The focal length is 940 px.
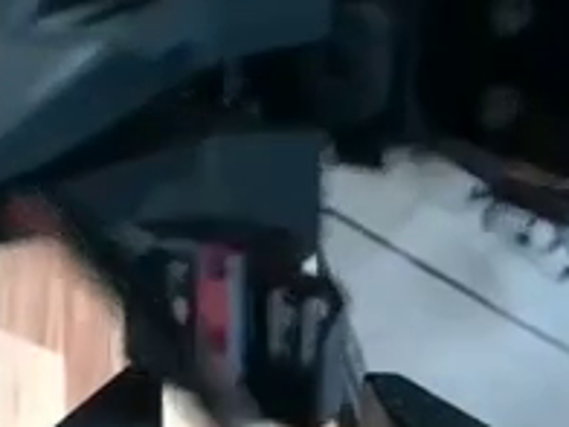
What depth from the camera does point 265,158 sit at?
0.175 metres

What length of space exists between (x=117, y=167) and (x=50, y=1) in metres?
0.031

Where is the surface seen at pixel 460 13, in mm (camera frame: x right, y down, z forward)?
(33, -39, 190)

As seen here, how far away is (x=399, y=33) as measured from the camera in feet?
0.638

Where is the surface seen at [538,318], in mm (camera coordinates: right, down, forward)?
(1116, 470, 4355)

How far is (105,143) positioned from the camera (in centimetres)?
15.1

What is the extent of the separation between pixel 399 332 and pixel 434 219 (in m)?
1.223

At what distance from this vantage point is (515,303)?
4.272 metres

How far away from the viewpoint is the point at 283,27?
0.164m

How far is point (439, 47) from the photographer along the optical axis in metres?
0.195

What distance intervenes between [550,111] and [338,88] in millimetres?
40

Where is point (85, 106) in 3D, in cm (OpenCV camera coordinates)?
(-3.0, -1.6, 14.0)

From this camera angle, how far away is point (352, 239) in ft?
11.874

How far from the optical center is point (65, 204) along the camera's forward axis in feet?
0.473

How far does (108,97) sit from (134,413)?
67 mm

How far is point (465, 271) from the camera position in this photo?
4.180 meters
